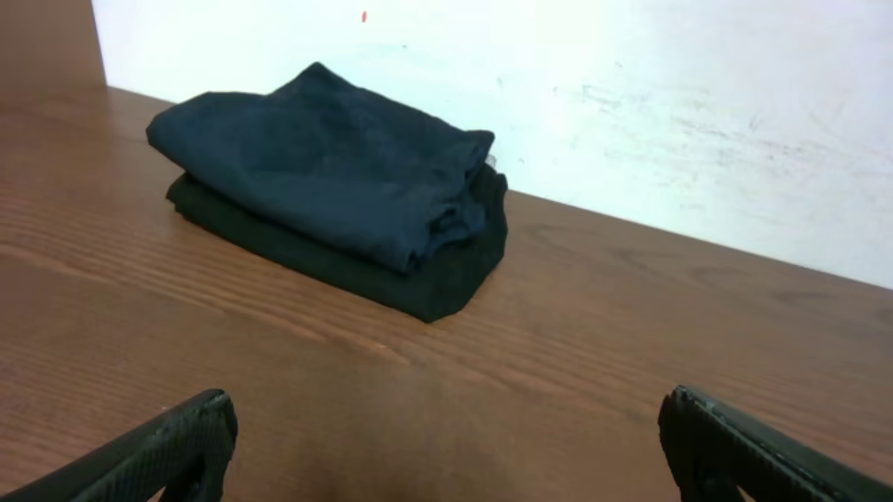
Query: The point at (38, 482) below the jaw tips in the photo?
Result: yes
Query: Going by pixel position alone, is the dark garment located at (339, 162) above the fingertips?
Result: yes
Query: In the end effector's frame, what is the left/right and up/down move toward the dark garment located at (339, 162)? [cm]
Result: left by 10.5 centimetres and down by 4.2 centimetres
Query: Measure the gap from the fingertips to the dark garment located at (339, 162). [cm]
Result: 37.3 centimetres
